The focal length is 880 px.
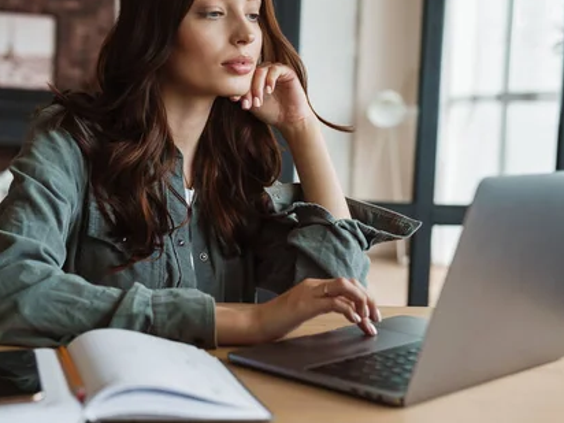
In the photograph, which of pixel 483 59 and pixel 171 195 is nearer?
pixel 171 195

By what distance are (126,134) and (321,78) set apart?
106cm

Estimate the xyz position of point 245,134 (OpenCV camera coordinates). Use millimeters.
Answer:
(-63, -133, 1521)

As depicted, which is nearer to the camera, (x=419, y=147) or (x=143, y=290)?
(x=143, y=290)

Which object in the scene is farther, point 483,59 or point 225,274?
point 483,59

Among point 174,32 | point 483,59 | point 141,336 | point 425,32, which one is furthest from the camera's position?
point 483,59

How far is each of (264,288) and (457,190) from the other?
47.7 inches

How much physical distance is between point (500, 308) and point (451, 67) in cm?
163

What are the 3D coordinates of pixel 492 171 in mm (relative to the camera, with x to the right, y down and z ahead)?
(609, -115, 2557)

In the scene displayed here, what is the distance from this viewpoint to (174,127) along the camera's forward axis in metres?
1.42

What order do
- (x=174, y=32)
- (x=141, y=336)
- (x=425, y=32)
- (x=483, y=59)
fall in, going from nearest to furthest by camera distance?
(x=141, y=336), (x=174, y=32), (x=425, y=32), (x=483, y=59)

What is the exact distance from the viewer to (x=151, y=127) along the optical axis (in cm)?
135

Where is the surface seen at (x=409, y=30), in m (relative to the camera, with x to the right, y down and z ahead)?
(0.32, -0.46, 2.23)

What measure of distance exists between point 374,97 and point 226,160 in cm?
87

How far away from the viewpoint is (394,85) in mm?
2251

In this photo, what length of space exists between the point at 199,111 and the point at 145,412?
770mm

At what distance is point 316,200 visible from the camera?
1437 mm

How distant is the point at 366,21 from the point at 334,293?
137 centimetres

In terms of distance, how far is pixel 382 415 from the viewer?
79cm

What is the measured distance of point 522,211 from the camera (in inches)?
30.3

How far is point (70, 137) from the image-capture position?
50.5 inches

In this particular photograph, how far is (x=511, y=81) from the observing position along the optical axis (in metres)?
2.47

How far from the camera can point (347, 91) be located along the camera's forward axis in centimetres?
234
